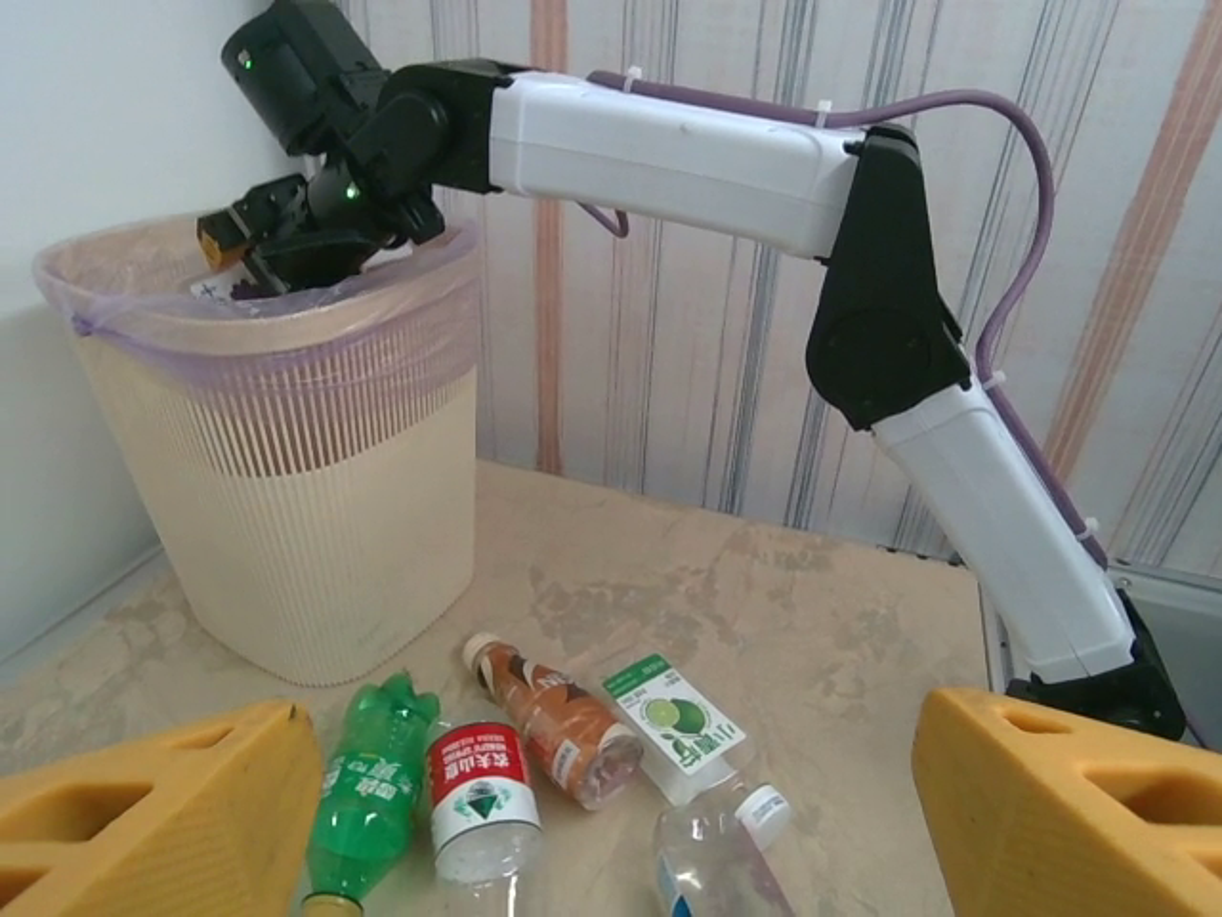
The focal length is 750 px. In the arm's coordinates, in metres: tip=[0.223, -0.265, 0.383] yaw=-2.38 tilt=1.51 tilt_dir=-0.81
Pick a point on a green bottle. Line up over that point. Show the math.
Green bottle: at (375, 772)
Spot straight below the gripper: below the image
Gap right in the image ≈ -0.133 m
Gap up in the image ≈ 0.220 m
Image right, in the arm's axes = (cos(yaw), sin(yaw)) = (cos(-2.38), sin(-2.38)) = (-0.724, -0.690)
Image up, in the arm's axes = (-sin(yaw), cos(yaw)) = (0.690, -0.724)
Move = gap right · image right + gap up · image up = -0.133 · (-0.724, -0.690) + 0.220 · (0.690, -0.724) = (0.248, -0.068) m
New position = tip + move = (0.223, -0.265) + (0.248, -0.068) = (0.471, -0.333) m
Length of the move = √(0.248² + (-0.068)²) = 0.257 m
Lined up to begin with (within 0.02 m)? 0.257 ≥ 0.02, so no
